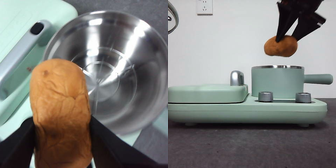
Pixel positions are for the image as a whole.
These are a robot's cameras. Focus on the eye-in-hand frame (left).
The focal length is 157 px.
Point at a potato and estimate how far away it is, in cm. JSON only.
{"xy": [60, 108], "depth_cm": 10.5}
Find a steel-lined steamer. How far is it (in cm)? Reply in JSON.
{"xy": [111, 70], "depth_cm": 24.6}
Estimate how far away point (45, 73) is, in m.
0.113
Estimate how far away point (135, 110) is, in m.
0.196
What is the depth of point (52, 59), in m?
0.123
